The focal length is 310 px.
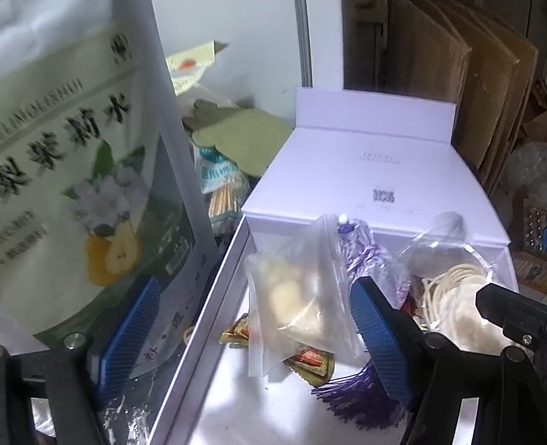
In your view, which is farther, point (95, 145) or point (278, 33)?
point (278, 33)

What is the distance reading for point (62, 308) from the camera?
0.131 m

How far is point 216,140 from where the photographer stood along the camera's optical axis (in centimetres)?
31.3

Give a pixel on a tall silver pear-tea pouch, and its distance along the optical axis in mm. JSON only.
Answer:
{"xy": [18, 158], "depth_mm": 90}

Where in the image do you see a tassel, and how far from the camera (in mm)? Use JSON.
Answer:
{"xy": [368, 263], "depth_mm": 204}

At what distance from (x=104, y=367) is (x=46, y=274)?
0.276 feet

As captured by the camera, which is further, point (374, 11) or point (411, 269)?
point (374, 11)

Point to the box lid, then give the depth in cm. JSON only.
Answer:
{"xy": [368, 168], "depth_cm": 29.3}

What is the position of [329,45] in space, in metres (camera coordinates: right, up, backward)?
(0.073, 0.214, -0.326)

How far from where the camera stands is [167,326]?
0.208m

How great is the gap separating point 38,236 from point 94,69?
7.9 cm

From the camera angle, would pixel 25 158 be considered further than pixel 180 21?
No

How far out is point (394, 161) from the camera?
306 mm

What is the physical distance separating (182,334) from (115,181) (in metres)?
0.143

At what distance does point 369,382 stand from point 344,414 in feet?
0.096

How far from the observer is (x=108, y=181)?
13.2cm

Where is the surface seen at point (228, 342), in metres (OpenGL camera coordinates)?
(-0.031, -0.086, -0.207)

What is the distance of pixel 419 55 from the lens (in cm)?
46.9

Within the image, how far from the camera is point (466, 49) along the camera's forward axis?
0.276 m

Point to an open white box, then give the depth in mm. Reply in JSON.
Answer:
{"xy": [283, 433], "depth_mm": 177}

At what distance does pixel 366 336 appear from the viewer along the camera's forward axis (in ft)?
0.330
